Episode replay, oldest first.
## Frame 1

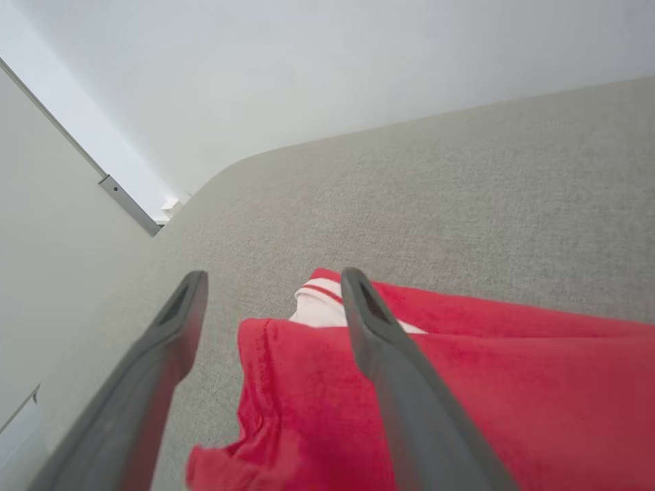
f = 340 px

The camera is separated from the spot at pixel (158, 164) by 0.972 m.
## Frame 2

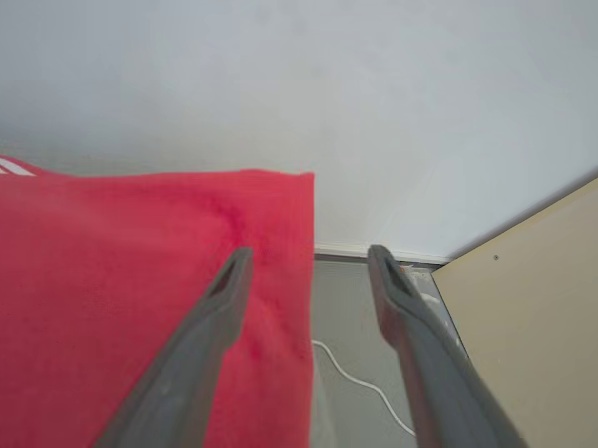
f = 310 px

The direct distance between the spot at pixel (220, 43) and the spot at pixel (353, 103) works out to 0.163 m.
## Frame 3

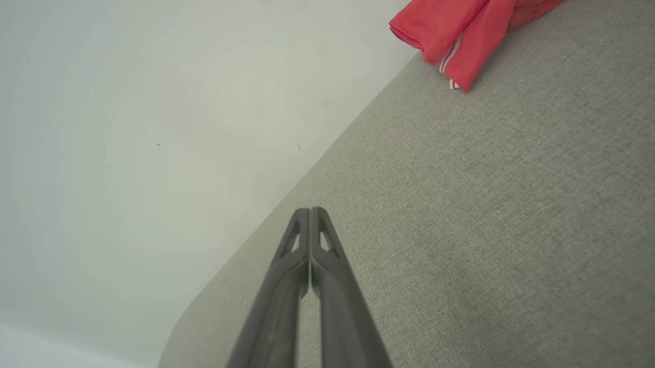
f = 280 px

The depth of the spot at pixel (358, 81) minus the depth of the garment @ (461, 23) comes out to 0.320 m.
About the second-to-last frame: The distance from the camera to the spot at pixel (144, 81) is 0.328 m.
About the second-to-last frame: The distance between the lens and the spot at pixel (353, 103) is 0.388 m.
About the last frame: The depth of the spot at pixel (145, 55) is 0.531 m.
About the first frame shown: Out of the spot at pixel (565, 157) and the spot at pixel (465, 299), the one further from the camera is the spot at pixel (565, 157).
